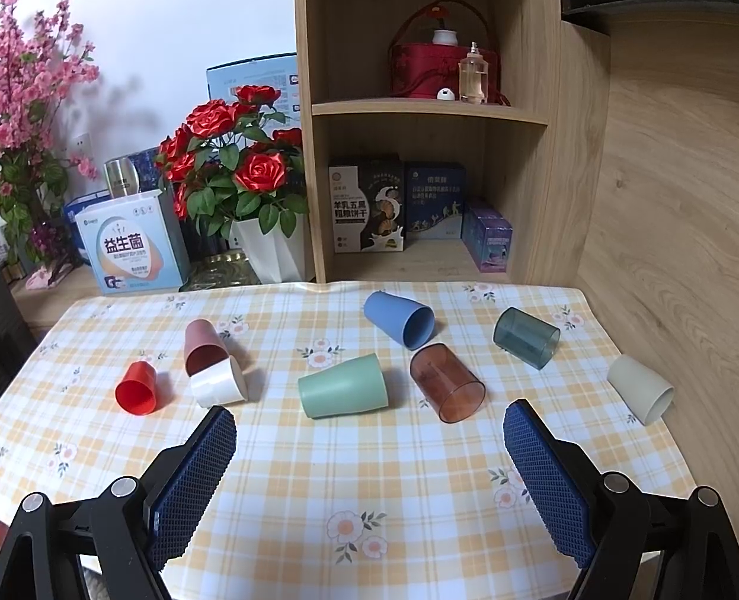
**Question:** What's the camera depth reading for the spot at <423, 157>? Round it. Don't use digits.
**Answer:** Ninety-one centimetres.

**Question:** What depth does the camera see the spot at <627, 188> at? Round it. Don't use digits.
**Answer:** Fifty centimetres.

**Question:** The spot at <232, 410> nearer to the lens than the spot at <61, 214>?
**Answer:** Yes.

